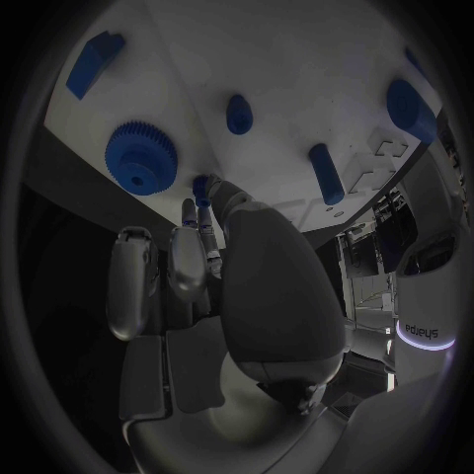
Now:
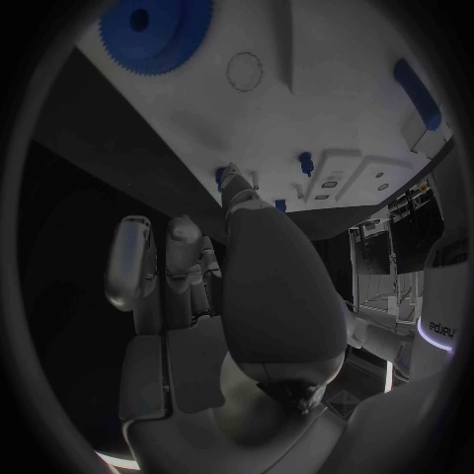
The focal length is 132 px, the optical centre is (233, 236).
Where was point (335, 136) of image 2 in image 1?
[278, 197]
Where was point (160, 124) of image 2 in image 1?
[154, 206]
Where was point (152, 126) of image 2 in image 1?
[149, 207]
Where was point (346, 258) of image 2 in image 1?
[334, 265]
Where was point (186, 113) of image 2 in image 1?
[170, 201]
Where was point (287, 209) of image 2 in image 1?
hidden
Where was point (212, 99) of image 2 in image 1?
[185, 195]
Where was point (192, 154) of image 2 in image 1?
[177, 219]
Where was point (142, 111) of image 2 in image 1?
[141, 200]
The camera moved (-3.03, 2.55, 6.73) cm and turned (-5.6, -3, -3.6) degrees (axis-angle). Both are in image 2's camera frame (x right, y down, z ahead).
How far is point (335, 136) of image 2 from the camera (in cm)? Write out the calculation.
Match in image 1: (278, 197)
Lens distortion: too large to triangulate
Depth ≈ 9.6 cm
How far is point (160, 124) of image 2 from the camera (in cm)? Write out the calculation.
Match in image 1: (154, 206)
Lens distortion: too large to triangulate
Depth ≈ 9.1 cm
